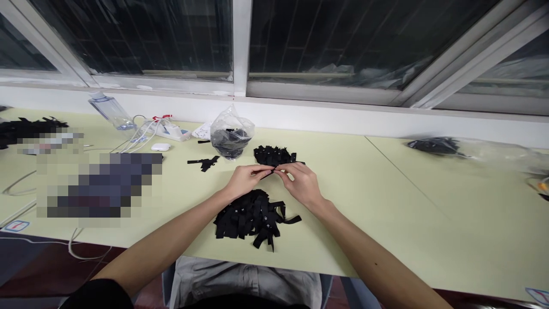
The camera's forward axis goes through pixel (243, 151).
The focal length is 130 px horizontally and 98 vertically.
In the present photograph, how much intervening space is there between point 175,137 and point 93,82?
0.515 meters

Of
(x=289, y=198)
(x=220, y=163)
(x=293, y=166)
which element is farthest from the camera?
(x=220, y=163)

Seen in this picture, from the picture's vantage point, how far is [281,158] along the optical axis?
1.482 ft

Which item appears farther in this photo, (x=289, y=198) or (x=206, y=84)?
(x=206, y=84)

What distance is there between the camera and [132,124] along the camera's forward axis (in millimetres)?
477

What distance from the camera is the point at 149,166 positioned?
1.452ft

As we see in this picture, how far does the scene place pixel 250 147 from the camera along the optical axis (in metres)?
0.513

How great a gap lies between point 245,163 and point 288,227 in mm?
249

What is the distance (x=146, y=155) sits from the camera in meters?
0.431

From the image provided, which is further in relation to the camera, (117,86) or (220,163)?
(117,86)

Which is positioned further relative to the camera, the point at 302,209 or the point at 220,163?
the point at 220,163

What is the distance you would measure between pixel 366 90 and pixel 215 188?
75.6 centimetres

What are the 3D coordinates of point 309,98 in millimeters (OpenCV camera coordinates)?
(291, -309, 592)

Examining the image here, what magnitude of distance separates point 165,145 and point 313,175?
0.492 metres

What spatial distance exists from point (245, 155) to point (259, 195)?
0.192 m

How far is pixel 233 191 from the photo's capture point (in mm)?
309

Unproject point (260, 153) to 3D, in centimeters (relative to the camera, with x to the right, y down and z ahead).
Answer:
(5.9, 0.6, 47.3)

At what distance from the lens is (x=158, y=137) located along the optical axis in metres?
0.544

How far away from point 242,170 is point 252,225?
161 millimetres

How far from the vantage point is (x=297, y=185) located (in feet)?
0.968

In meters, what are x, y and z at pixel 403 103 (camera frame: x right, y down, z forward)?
(0.666, -0.263, 0.559)

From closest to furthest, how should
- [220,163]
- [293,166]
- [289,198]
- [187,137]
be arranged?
[293,166] → [289,198] → [220,163] → [187,137]

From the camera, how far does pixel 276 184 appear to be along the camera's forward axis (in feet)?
1.293
